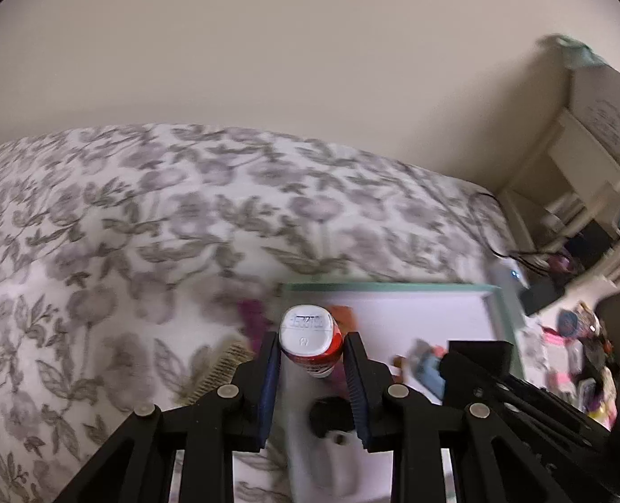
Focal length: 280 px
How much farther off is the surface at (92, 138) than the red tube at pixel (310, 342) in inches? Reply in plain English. Around 9.6 inches, I think.
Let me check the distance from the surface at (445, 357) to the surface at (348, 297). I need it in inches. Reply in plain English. approx 5.4 inches
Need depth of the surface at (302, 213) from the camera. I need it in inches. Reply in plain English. Roughly 13.2 inches.
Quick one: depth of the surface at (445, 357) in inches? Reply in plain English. Roughly 5.7 inches.
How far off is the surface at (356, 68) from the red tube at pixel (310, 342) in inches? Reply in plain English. Roughly 16.9 inches in a straight line.
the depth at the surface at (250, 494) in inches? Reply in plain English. I'd estimate 6.2 inches.
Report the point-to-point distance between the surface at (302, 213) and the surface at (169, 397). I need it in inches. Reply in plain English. The distance is about 9.9 inches.
